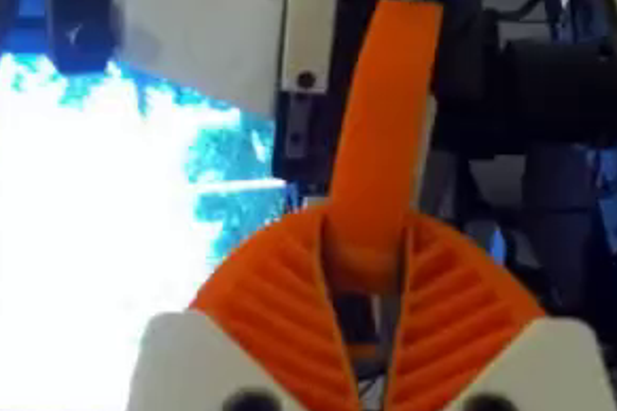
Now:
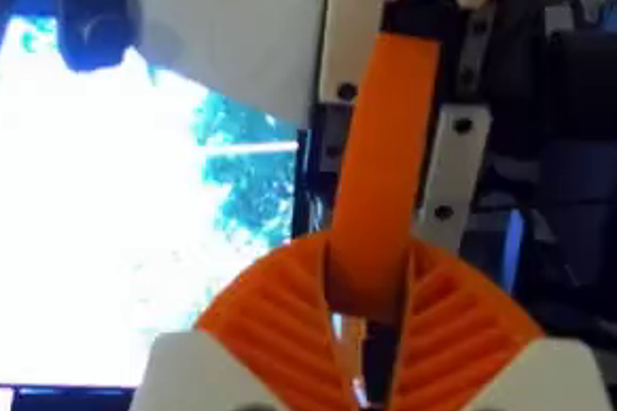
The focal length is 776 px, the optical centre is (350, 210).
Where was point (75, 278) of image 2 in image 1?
[66, 310]
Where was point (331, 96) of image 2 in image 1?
[293, 85]
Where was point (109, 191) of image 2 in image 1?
[100, 224]
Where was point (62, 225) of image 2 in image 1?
[53, 258]
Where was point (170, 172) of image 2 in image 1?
[161, 204]
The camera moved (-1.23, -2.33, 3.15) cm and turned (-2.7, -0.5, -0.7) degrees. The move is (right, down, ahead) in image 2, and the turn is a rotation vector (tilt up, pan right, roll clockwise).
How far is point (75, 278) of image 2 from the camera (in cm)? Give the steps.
Match in image 1: (66, 310)
Lens distortion: small
Without the rotation = (66, 310) rotated by (2.7, 0.5, 0.7) degrees = (74, 269)
Disparity in y = 269 - 278 = -9 px, too small to triangulate
Estimated depth ≈ 250.8 cm
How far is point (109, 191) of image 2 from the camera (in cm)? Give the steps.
Match in image 1: (100, 224)
Lens distortion: small
Without the rotation = (100, 224) rotated by (2.7, 0.5, 0.7) degrees = (107, 184)
Disparity in y = 184 - 191 = -7 px, too small to triangulate
Estimated depth ≈ 265.0 cm
